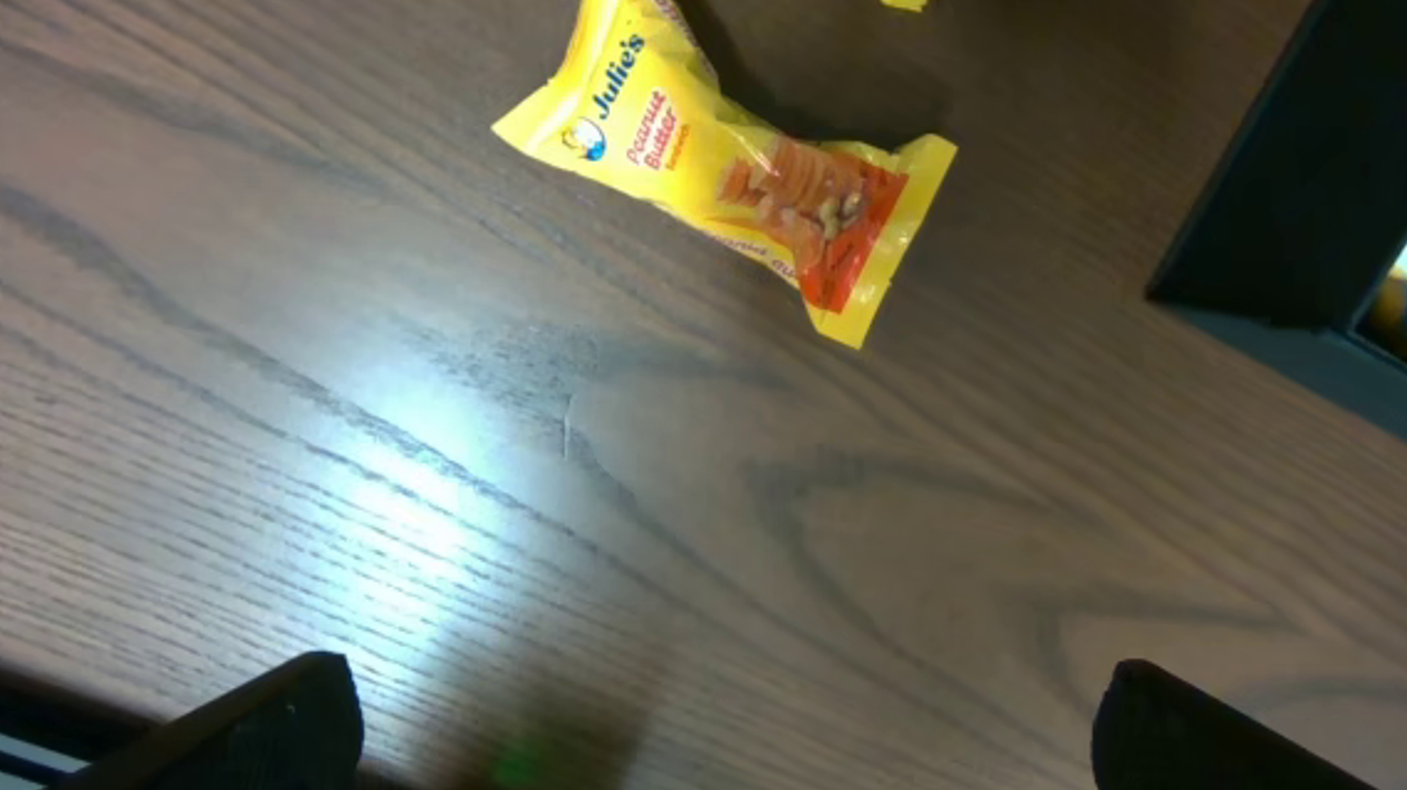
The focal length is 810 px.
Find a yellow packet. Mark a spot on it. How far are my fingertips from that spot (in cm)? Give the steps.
Where the fingertips would meet: at (713, 700), depth ≈ 9.5 cm
Yellow packet: at (818, 206), depth ≈ 22.0 cm
Forward = object depth - fingertip depth = 22.0 - 9.5 = 12.5 cm
Right of the fingertips ≈ 2.8 cm
Down from the fingertips ≈ -9.1 cm
Distance = sqrt(forward^2 + right^2 + down^2) = sqrt(12.5^2 + 2.8^2 + (-9.1)^2) = 15.7 cm
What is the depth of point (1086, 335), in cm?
27.1
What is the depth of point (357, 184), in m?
0.241
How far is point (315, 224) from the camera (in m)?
0.243
